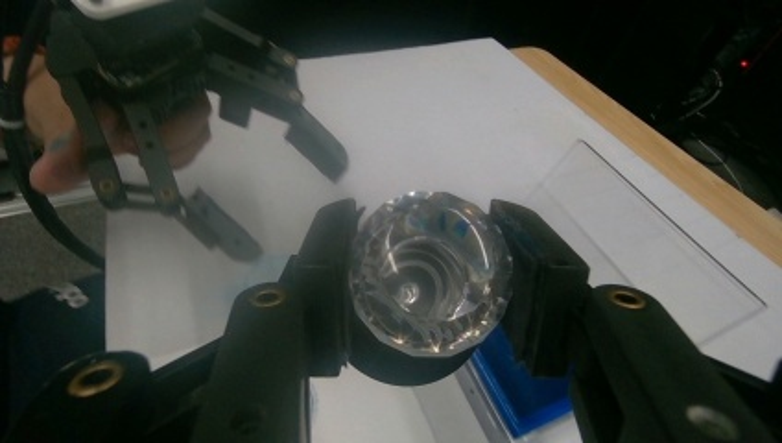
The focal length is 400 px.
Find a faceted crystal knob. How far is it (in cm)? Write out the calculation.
Position in the image: (430, 264)
Edge pixels: (431, 192), (431, 355)
Size in the image = 355 - 192 = 163 px
Real size ~ 3.4 cm
Depth = focal length * real size / size in the image = 400 * 3.4 / 163 = 8.3 cm
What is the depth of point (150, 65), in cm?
17.3
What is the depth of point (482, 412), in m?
0.233
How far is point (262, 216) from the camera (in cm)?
31.6
